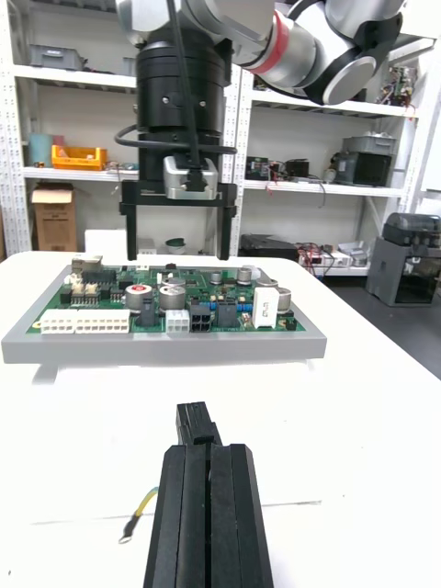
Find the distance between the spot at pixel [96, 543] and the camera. 25 cm
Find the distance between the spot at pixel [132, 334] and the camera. 22 cm
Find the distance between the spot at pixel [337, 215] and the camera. 311 cm
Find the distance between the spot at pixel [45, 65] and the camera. 219 cm
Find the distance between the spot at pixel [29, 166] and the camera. 237 cm
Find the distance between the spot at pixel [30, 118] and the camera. 249 cm
